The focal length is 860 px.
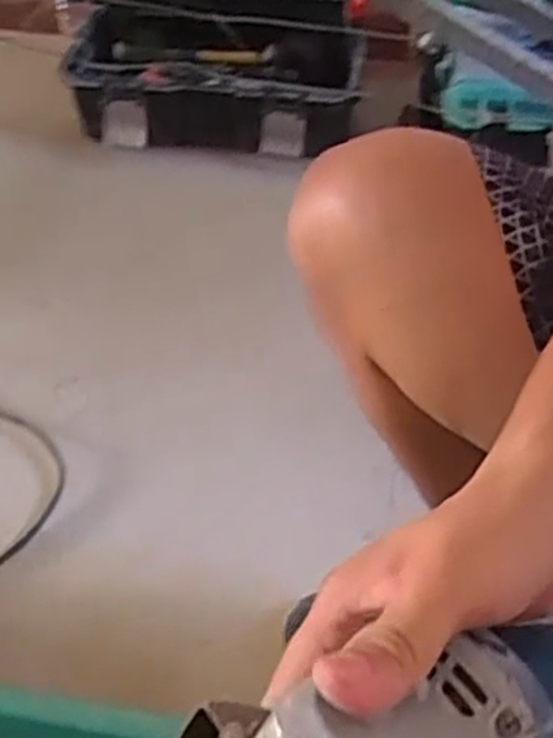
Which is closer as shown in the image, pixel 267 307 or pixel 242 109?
pixel 267 307

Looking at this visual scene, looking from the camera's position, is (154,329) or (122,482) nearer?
(122,482)

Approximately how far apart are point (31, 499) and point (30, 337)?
0.225 m

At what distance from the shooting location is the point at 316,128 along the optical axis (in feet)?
4.233

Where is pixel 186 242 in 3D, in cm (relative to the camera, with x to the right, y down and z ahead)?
(-12.5, -17.7, 120.9)

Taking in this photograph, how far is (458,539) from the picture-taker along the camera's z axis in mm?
303

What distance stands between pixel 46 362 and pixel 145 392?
12.6 cm

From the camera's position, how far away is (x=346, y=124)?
4.305 ft

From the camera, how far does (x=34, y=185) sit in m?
1.274

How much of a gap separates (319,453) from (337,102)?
0.567m

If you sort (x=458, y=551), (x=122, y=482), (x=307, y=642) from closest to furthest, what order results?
(x=458, y=551), (x=307, y=642), (x=122, y=482)

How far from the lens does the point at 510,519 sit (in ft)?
1.019

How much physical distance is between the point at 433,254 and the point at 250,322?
683 millimetres

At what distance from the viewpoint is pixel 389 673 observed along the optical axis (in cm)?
27.0

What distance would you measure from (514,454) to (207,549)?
65.2 centimetres

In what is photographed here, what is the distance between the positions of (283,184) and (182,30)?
1.057 feet

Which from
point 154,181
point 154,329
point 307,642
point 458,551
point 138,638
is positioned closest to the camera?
point 458,551

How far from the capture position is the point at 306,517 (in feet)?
3.164

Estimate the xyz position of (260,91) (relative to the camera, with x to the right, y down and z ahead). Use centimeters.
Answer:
(-2.3, -41.6, 128.8)

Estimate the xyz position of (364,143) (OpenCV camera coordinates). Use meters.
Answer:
(0.051, -0.130, 0.496)

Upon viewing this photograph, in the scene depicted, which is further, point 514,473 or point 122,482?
point 122,482

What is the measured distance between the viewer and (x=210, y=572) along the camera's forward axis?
0.922m

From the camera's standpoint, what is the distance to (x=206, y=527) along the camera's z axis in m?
0.968
